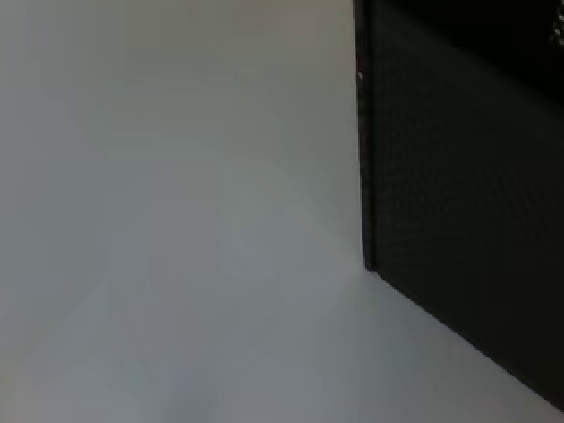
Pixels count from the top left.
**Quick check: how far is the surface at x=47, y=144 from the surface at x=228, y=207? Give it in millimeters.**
Around 50 mm, point to point.

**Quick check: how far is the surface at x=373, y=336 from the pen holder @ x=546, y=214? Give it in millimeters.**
Around 82 mm, point to point.

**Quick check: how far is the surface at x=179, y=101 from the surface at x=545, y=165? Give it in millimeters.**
Around 133 mm, point to point.

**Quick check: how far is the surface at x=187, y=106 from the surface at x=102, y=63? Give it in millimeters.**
Around 26 mm, point to point.

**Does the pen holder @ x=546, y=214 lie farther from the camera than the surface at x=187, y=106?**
Nope

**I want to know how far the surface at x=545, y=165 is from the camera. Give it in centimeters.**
15.8 cm from the camera.

